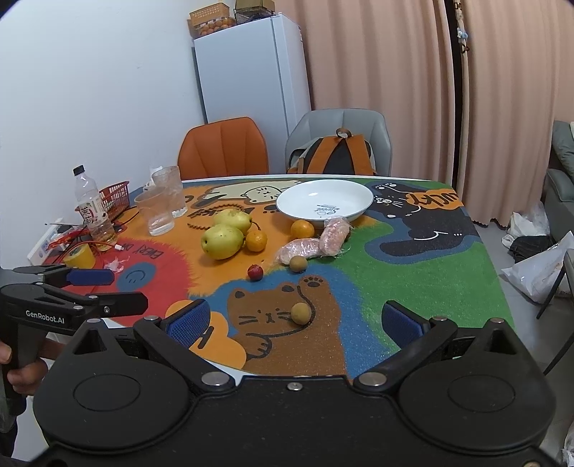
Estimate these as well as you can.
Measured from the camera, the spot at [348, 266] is four hundred twenty-seven millimetres away.
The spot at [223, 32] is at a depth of one thousand one hundred six millimetres.
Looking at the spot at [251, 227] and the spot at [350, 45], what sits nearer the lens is the spot at [251, 227].
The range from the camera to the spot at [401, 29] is one thousand two hundred fifteen millimetres.
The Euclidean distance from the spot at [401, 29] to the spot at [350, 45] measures three hundred sixty-seven millimetres.
